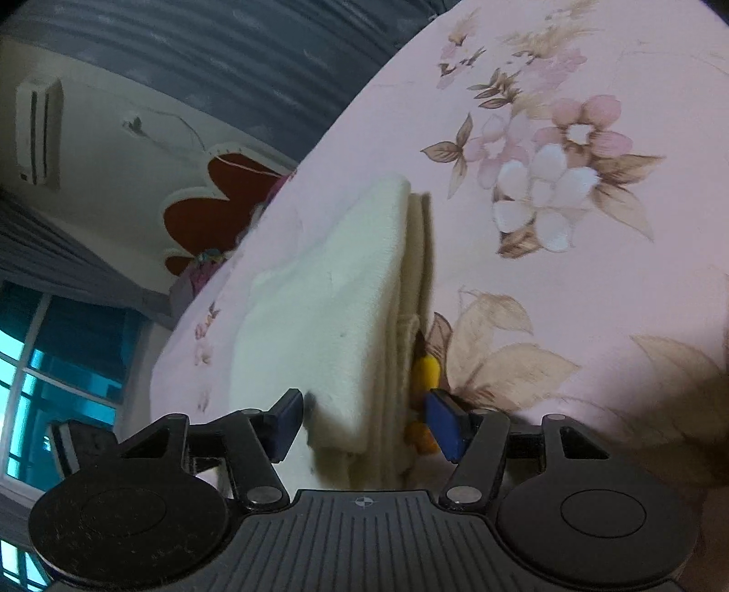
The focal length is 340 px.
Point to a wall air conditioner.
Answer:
(38,132)

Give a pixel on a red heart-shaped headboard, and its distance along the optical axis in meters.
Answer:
[213, 200], 1.772 meters

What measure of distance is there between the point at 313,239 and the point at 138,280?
2451 mm

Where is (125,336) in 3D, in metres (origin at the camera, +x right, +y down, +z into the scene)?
(-1.695, 0.176, 2.034)

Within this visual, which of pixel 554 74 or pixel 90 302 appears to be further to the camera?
pixel 90 302

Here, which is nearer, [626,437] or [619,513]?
[619,513]

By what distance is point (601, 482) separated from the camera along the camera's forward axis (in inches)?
2.04

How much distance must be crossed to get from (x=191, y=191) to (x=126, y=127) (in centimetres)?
58.1

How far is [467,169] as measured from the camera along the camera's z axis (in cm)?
17.5

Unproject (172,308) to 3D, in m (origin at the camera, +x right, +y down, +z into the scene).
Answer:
(-1.307, -0.028, 2.121)

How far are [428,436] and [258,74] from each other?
59.98 inches

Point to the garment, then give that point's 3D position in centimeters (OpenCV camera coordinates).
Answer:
(332, 310), at (-1.2, -0.1, 15.2)

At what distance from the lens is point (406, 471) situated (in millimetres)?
123

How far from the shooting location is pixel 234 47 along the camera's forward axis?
1004 mm

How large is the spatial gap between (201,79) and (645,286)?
1649 mm

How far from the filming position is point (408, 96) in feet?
0.856

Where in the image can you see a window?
(46, 364)

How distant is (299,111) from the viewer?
1301 millimetres

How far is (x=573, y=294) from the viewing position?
0.107 metres

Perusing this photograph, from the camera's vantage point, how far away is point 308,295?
0.577 ft

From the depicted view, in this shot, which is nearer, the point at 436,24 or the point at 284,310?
the point at 284,310
